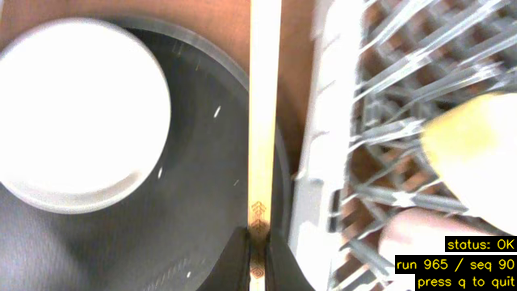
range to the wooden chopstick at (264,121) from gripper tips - 1.8 inches
